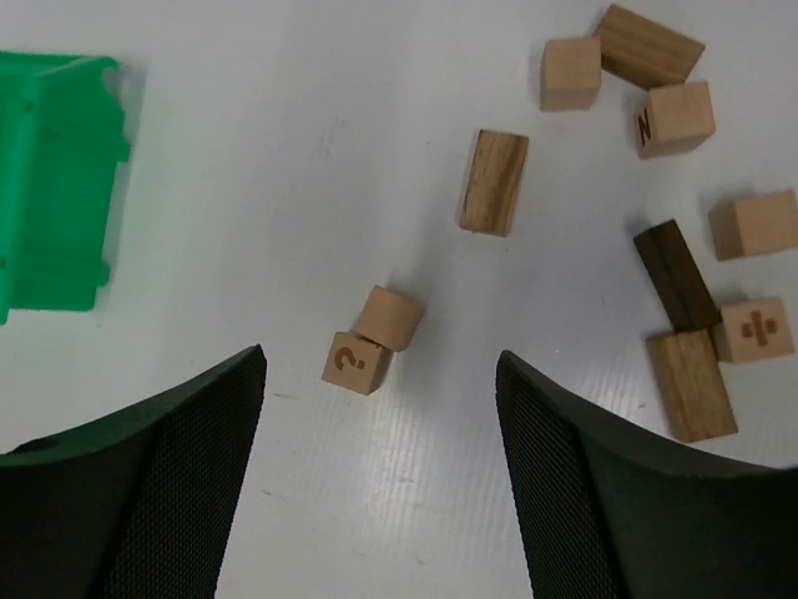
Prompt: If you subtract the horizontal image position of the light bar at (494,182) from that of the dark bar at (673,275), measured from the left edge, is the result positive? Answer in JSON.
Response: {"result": "yes"}

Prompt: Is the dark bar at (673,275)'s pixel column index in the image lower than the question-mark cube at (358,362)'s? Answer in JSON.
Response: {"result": "no"}

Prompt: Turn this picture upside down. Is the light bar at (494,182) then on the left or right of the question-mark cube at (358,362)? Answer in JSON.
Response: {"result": "left"}

